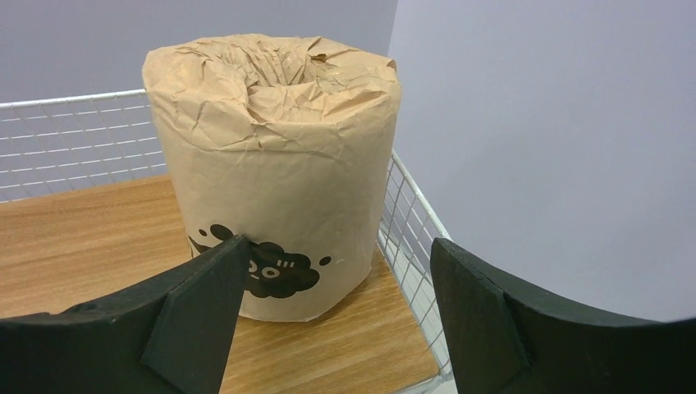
Let me know the depth of the point at column 167, row 240. (in mm) Tell me briefly.
Answer: Approximately 226 mm.
Let me know the depth of the point at column 524, row 121. (in mm) Tell me briefly.
Answer: Approximately 442 mm.
Let me know the depth of the point at column 466, row 171. (in mm) Tell me briefly.
Answer: Approximately 555 mm.
Let me know the depth of the point at column 394, row 271. (in mm) Tell me briefly.
Answer: Approximately 229 mm.
Let me know the depth of the point at column 261, row 105. (in mm) Tell me briefly.
Answer: Approximately 118 mm.
Let me know the depth of the point at column 345, row 23. (in mm) Tell me briefly.
Answer: Approximately 502 mm.
Any idea how far the point at column 466, row 171 is from the point at column 685, row 249, in mm? Answer in a sentence.
Answer: I get 269 mm.
